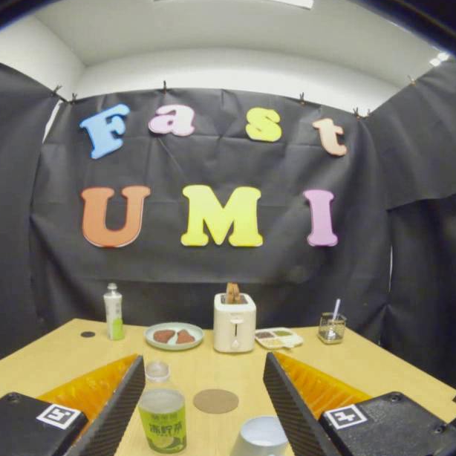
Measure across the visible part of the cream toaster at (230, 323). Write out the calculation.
True size ≈ 11.8 cm
Edges: (214, 323), (255, 323)
Size in the image = 255 - 214 = 41 px
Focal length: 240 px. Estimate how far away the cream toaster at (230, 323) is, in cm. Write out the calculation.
Depth = focal length × true size / size in the image = 240 × 11.8 / 41 = 69.1 cm
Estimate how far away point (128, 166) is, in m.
0.979
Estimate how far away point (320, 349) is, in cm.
65.0
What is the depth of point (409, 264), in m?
0.833
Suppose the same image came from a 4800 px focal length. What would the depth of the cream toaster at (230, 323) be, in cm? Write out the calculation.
Depth = focal length × true size / size in the image = 4800 × 11.8 / 41 = 1381.5 cm
